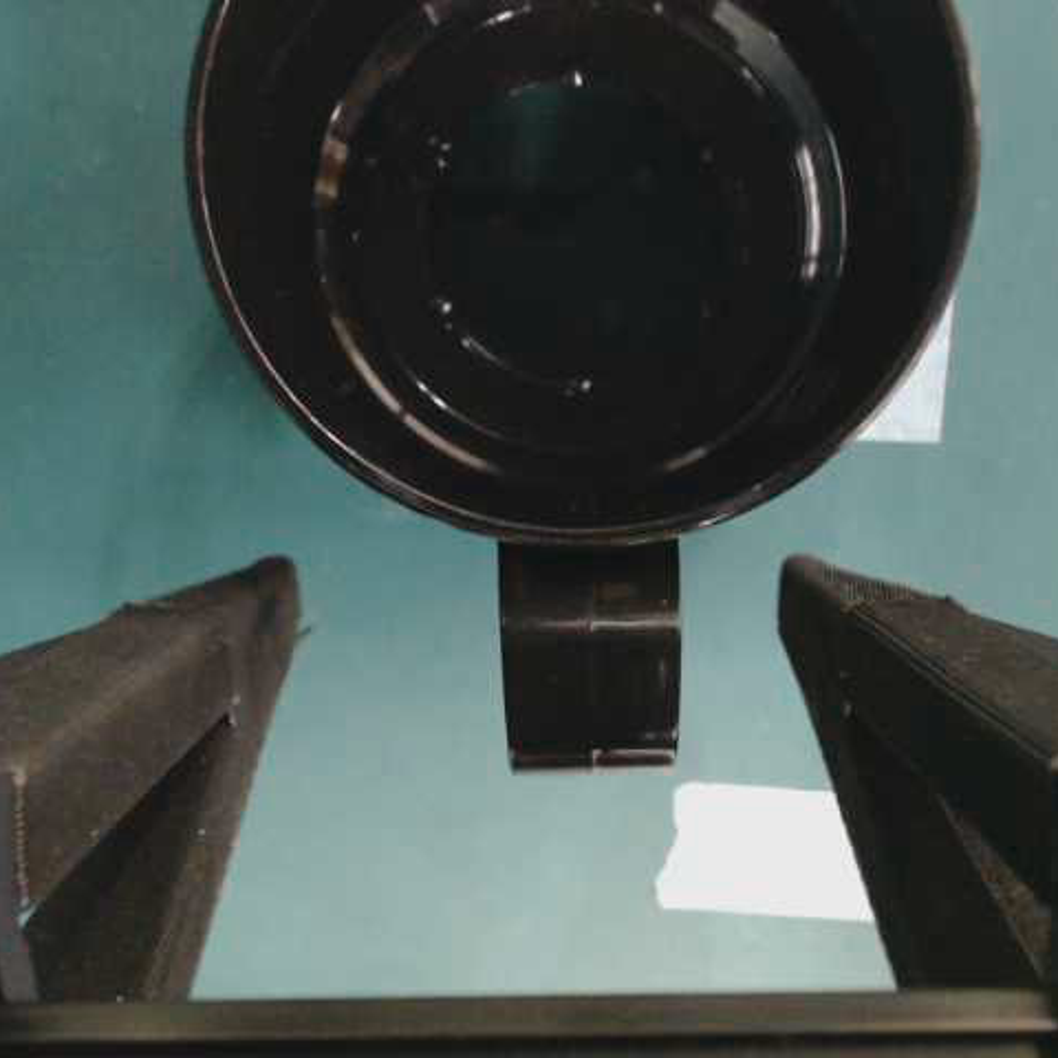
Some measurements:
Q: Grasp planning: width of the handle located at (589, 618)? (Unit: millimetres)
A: 16
